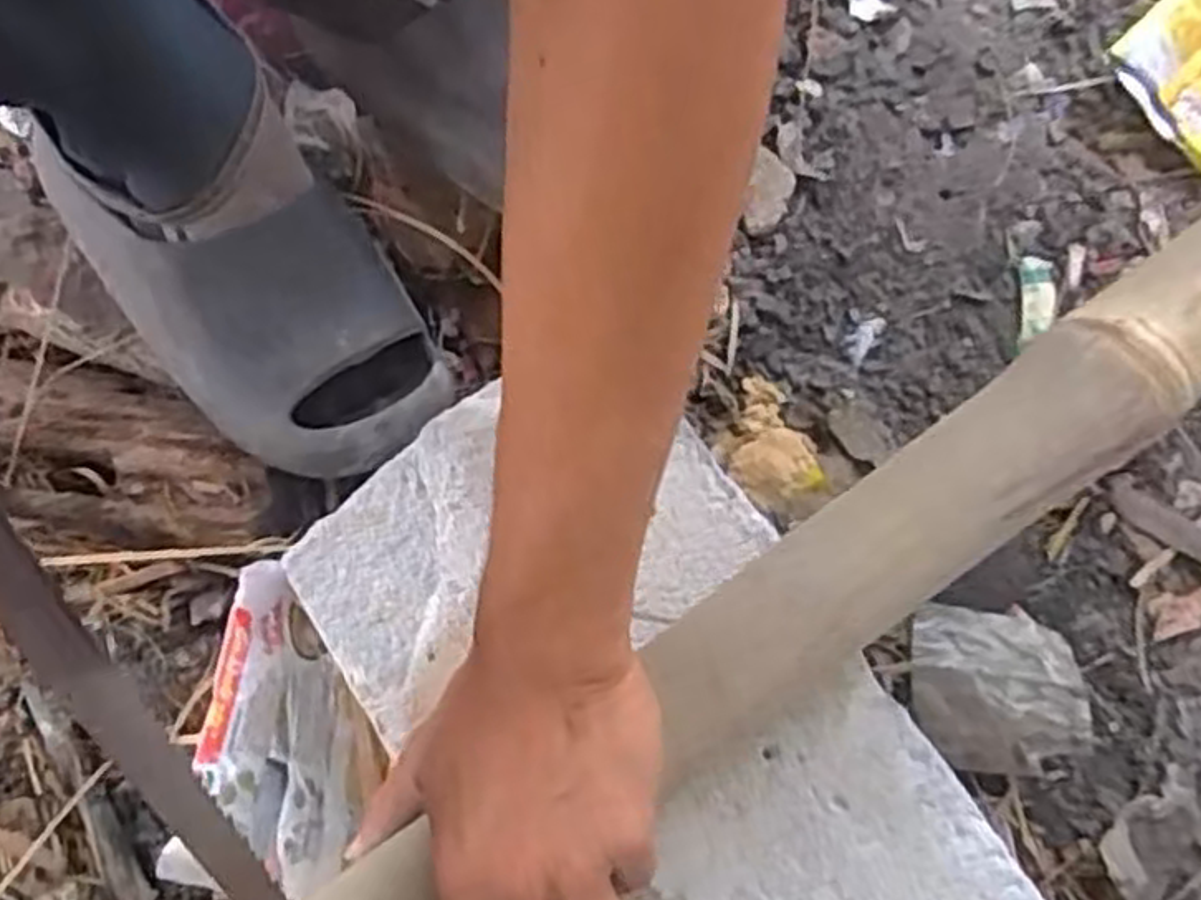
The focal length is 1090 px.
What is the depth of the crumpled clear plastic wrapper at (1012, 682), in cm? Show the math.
Endpoints: (909, 693), (1090, 693)
Physical size ≈ 9.2 cm
Size in the image = 1090 − 909 = 181 px
Depth = focal length × physical size / size in the image = 1090 × 9.2 / 181 = 55.4 cm
